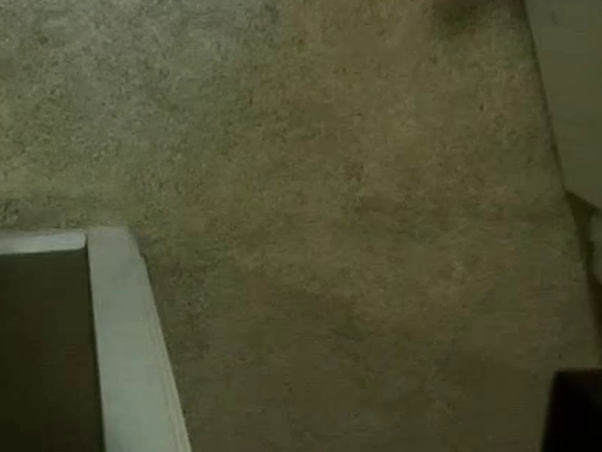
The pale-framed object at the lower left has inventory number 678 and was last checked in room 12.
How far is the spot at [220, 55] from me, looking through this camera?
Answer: 1.32 m.
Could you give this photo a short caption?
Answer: A dim view looking down at a carpeted floor with a pale-framed object in the lower left corner.
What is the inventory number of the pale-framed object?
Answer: Its inventory number is 678.
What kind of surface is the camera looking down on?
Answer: A carpeted floor
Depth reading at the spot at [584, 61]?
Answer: 1.29 m.
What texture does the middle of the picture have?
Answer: Speckled and slightly fuzzy
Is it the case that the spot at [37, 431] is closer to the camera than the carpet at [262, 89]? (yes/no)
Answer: Yes.
